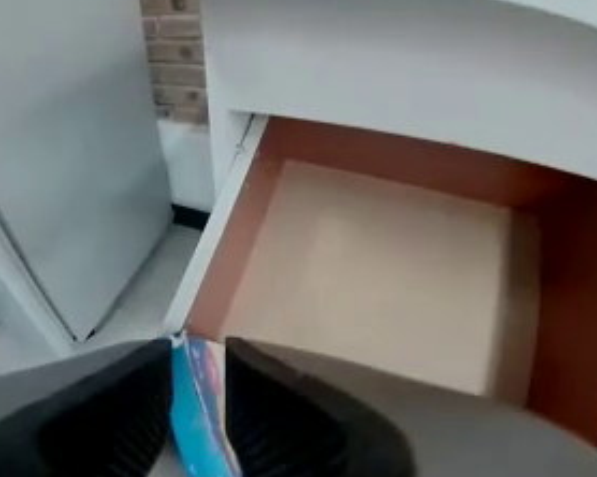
Checking: how far is pixel (x=76, y=157) from my camera right now? No need to be exact. 19 inches
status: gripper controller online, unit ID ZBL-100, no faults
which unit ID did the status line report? The status line reported unit ID ZBL-100.
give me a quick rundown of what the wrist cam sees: A drawer is pulled open from a white unit, and it's empty, with a pale base and reddish-brown inner sides. The black gripper fingers at the bottom of the frame have a blue, colorful item between them. A white door or panel and a bit of brick-patterned wall are on the left.
Could you estimate how far the open drawer at pixel (x=394, y=263) is from the camera? No need to be exact. 12 inches
What is the true 3D distance from pixel (x=76, y=157) to the open drawer at pixel (x=394, y=263)? No need to be exact. 22 inches
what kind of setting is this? It's an indoor space with white furniture, a light floor and a brick-patterned section of wall.
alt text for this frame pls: A robot gripper with a bright blue item between its fingers next to an empty open drawer.
